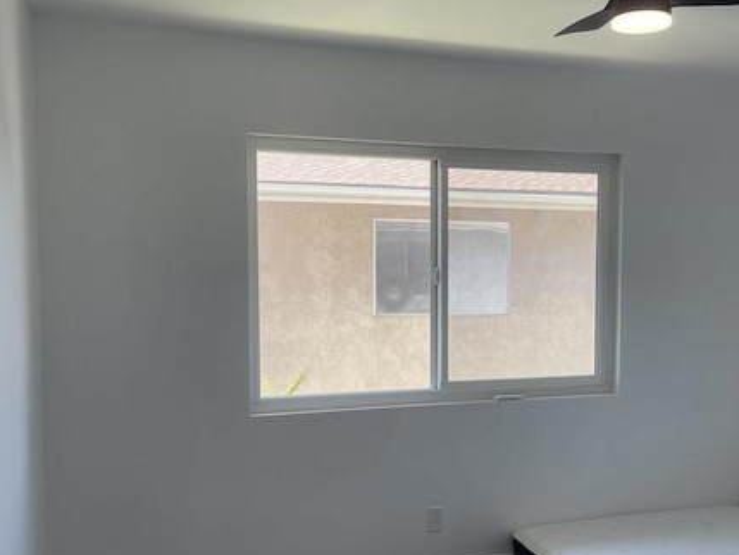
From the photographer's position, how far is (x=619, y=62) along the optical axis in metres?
3.52

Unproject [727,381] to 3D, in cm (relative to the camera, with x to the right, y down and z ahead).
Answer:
(187, 54, 386)

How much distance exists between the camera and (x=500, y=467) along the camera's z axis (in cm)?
356

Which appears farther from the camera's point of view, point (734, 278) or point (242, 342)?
point (734, 278)

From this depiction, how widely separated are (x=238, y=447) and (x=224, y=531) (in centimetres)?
36

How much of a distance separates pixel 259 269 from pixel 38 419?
1026 millimetres

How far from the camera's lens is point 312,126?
3336 mm

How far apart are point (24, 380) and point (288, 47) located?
5.44ft

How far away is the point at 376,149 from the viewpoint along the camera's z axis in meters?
3.49

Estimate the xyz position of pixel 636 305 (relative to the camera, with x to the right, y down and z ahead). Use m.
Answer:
(1.33, 0.14, 3.73)

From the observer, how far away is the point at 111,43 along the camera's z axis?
314 cm

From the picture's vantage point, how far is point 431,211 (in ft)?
11.8

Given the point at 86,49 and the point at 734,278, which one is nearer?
the point at 86,49

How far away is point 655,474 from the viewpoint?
148 inches

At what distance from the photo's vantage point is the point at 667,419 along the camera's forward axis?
12.4 feet

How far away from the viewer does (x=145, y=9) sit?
2954 millimetres

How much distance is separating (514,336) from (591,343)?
427 mm

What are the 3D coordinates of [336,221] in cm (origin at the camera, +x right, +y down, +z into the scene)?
(-14, -24, 346)

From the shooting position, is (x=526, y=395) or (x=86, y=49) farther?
(x=526, y=395)

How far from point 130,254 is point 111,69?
710 mm

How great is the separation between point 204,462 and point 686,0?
246 centimetres
